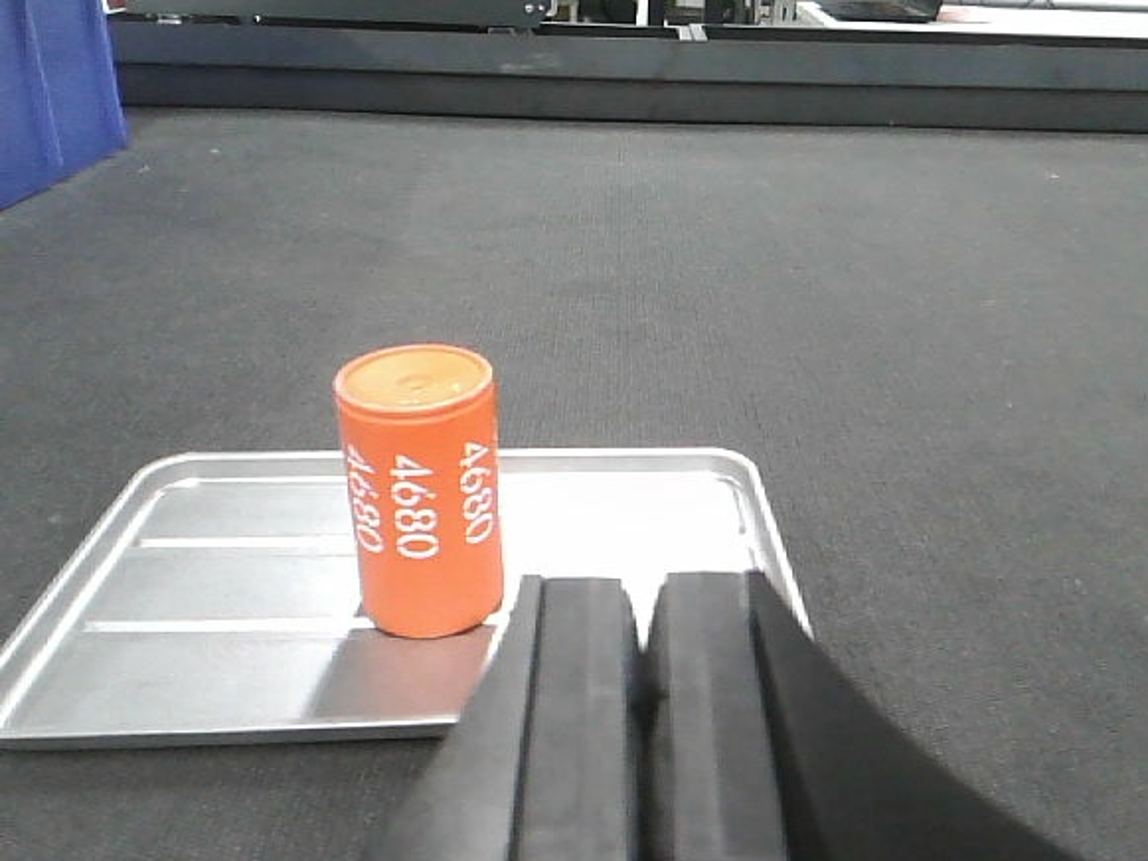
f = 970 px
The real-world width of the capacitor at (419, 490) is close to 1.7 in.
The depth at the capacitor at (419, 490) is 11.0 in.
The longest side of the capacitor at (419, 490) is approximately 3.6 in.
